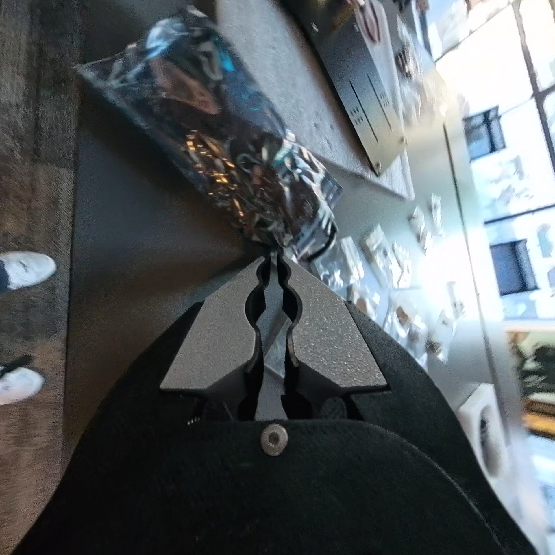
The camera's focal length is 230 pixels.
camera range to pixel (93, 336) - 9.8 cm.
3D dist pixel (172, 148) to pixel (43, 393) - 112.0 cm.
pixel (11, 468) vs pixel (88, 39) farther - Pixel (11, 468).
